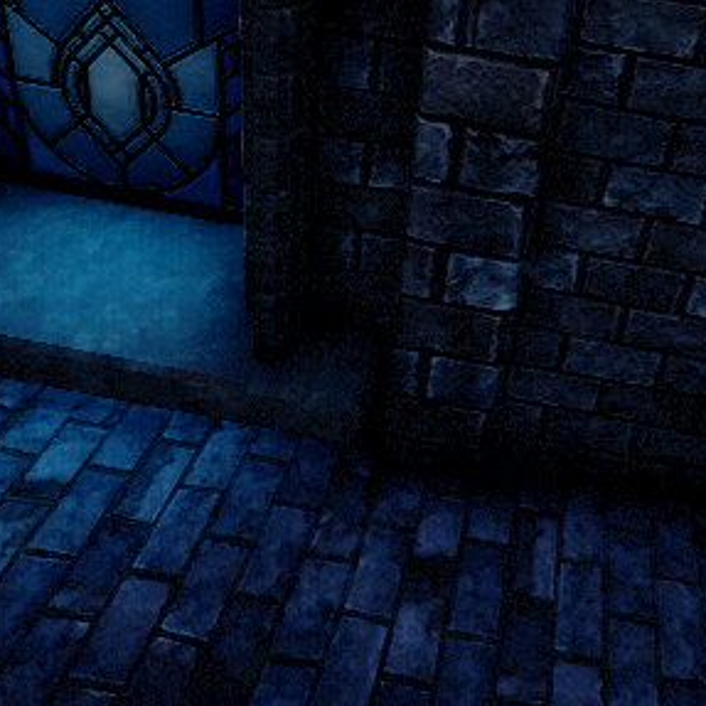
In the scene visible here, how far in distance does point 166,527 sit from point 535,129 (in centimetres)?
201

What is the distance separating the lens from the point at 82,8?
3052 mm

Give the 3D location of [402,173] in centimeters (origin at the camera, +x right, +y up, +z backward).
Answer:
(18, 62, -267)

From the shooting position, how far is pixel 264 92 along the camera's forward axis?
231 centimetres

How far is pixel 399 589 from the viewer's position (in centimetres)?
309

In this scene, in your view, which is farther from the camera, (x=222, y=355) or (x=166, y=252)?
(x=166, y=252)

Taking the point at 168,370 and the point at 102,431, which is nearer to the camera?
the point at 168,370

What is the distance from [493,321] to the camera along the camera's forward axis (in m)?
2.89

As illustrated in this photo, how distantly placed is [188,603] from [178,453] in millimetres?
665

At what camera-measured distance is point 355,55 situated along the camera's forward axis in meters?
2.44

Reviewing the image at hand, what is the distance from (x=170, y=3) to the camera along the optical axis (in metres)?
2.93

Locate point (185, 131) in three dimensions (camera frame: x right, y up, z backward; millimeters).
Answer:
(-655, 917, -3281)

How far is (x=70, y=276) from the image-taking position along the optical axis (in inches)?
131

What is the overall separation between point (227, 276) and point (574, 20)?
68.9 inches

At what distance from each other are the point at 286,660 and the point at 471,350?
3.83 feet

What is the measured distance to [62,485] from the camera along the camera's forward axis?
3.43m

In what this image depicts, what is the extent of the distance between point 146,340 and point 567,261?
1.54 m

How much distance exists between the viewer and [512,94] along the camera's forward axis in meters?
2.30

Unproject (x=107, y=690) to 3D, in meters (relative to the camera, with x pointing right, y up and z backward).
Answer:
(-0.69, -0.97, -2.87)

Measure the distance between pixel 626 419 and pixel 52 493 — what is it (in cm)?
219

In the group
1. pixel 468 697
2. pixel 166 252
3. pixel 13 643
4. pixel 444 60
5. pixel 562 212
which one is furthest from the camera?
pixel 166 252

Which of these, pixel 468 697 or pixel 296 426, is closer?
pixel 468 697

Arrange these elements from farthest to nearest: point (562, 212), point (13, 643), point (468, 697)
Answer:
point (13, 643) > point (468, 697) > point (562, 212)
